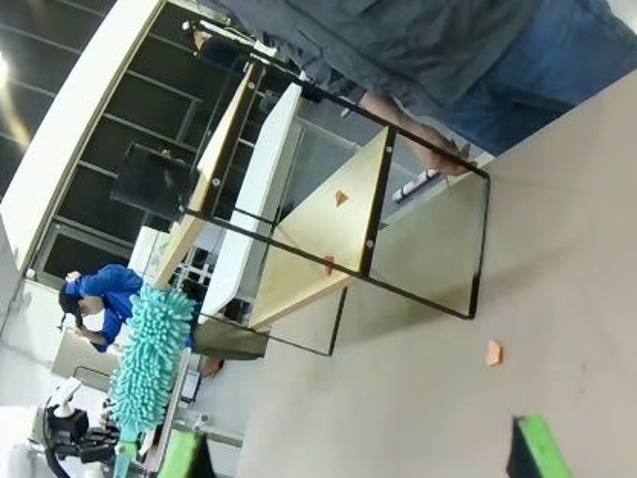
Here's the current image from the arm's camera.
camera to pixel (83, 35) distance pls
Maybe 16.6 ft.
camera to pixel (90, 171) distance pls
Maybe 16.4 ft.
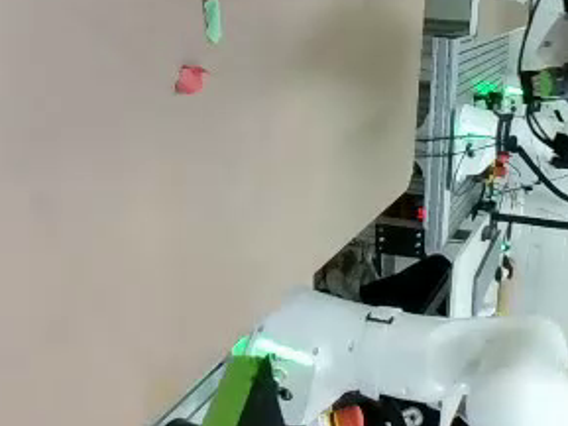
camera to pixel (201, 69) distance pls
Maybe 1.5 ft.
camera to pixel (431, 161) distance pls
Maybe 6.4 ft.
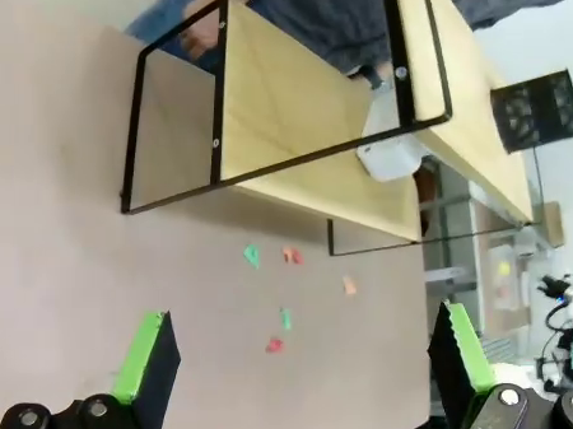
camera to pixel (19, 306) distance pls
Maybe 1.2 ft.
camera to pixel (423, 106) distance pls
Maybe 0.9 ft.
